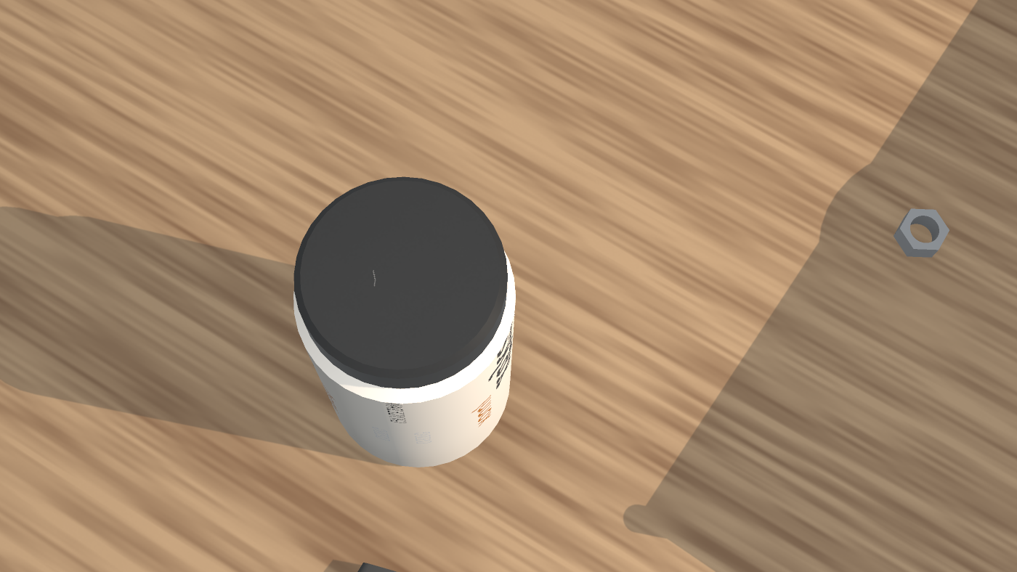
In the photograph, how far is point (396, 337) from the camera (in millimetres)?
358

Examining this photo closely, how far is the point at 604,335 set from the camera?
1.590 feet

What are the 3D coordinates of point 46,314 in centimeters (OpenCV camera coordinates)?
(-16.9, 1.0, 48.4)

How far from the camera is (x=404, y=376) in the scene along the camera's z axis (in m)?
0.356

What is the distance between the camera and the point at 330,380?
379 mm

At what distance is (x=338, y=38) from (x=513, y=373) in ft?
0.500

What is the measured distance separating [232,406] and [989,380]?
0.274m

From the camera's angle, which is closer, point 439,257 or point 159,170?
point 439,257

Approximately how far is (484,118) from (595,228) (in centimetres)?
6.2

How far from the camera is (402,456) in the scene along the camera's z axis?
1.461 feet

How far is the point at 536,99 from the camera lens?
0.515m

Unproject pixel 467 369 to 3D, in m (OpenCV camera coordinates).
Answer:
(-0.012, 0.024, 0.373)

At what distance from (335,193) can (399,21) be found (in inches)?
3.04

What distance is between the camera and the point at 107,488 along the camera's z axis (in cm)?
46.4

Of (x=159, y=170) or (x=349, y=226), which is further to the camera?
(x=159, y=170)

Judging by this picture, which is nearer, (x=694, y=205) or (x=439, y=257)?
(x=439, y=257)

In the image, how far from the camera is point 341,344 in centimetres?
35.7
